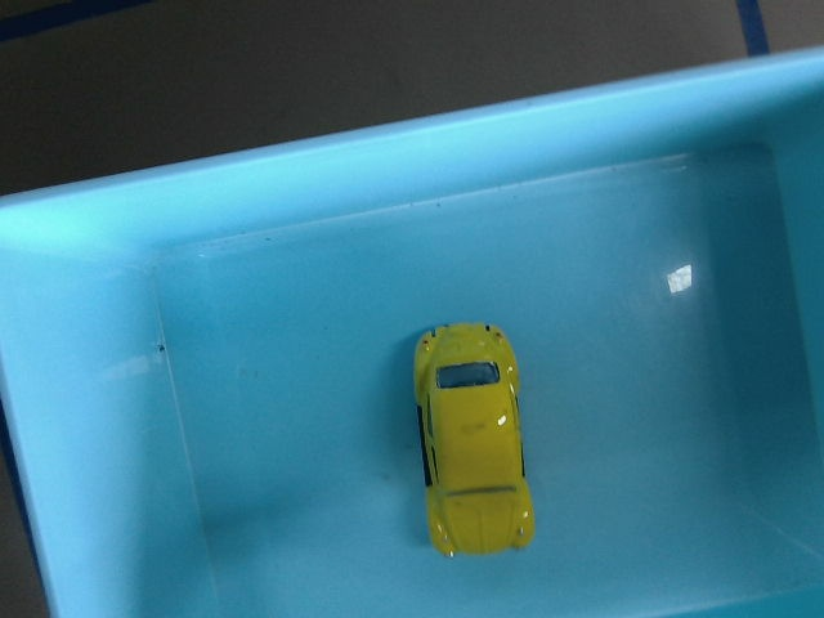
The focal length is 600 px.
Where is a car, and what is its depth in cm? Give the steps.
Pixel: (479, 501)
Edge pixels: (461, 323), (484, 552)
Size in pixels = √((484 − 461)² + (552 − 323)²) = 230 px
Real size ≈ 10.1 cm
Depth = focal length × real size / size in pixels = 600 × 10.1 / 230 = 26.3 cm
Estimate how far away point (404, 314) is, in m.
0.28
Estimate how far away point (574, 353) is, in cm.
28.3
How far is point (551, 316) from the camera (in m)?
0.28
